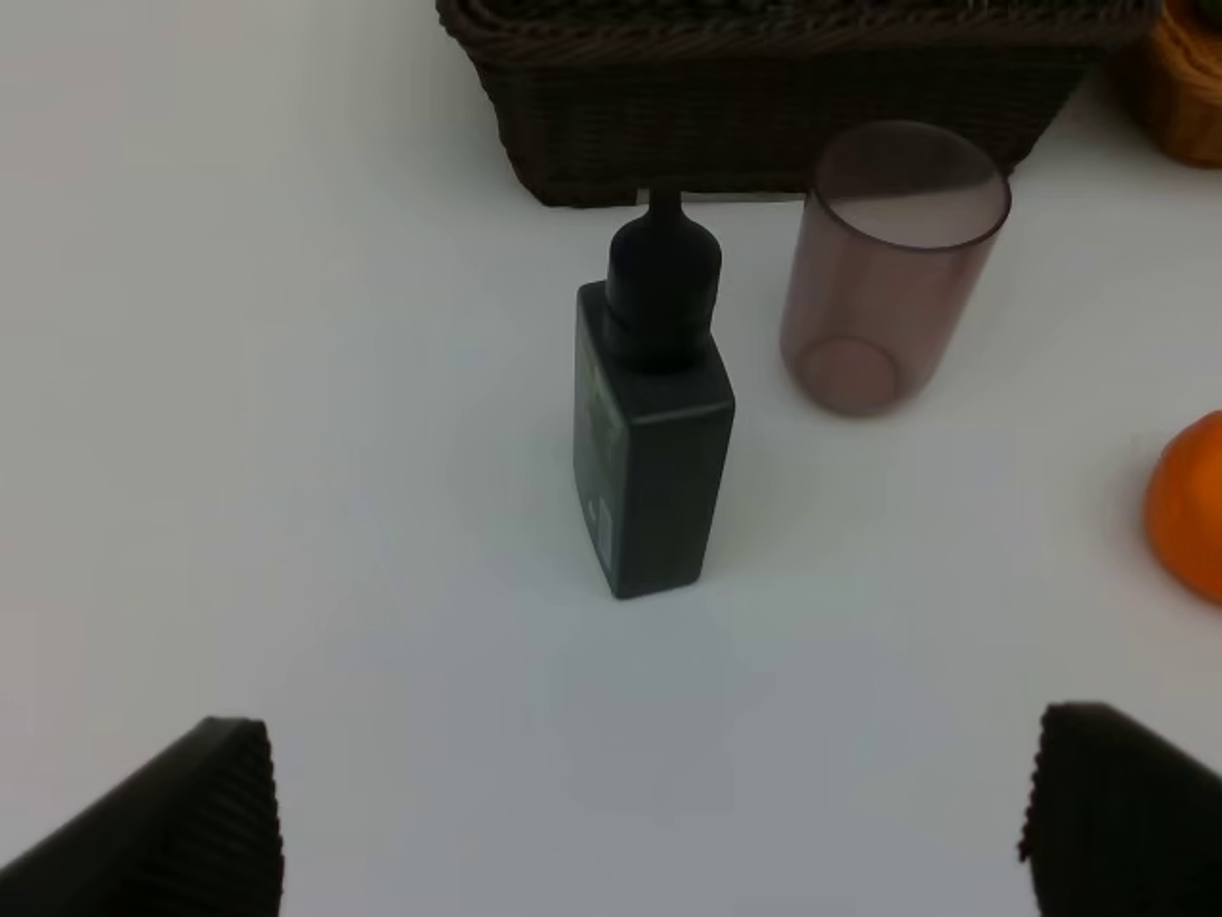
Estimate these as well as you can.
Moving the mauve cup seen at (905, 214) only sideways to close the gap with the orange seen at (1186, 486), does it go right or left?
A) left
B) right

B

In a y-up frame laid over the photo, is the y component of the offset vector from the orange seen at (1186, 486) toward the mauve cup seen at (905, 214) negative or positive?
A) negative
B) positive

B

